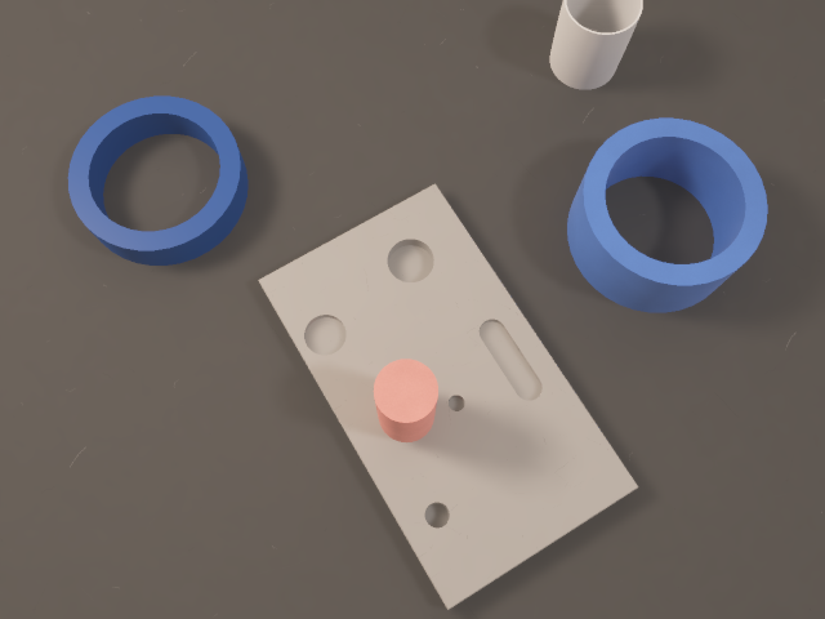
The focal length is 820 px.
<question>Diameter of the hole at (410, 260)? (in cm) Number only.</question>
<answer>2.7</answer>
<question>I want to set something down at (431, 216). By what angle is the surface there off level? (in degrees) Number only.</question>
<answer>0</answer>
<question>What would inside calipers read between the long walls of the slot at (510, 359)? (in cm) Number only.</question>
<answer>1.5</answer>
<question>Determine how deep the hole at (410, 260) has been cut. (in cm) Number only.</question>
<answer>1.0</answer>
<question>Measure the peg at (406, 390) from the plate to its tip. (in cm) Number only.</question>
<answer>6.2</answer>
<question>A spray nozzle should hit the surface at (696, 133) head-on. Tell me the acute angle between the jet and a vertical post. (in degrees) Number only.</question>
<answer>1</answer>
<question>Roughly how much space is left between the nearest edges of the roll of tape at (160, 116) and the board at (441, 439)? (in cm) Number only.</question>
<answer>3.8</answer>
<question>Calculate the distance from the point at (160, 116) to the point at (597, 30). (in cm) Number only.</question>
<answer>27.9</answer>
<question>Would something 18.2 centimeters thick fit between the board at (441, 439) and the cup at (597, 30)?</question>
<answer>no</answer>
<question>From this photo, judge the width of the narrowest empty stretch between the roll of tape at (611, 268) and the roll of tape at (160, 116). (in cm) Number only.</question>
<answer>19.4</answer>
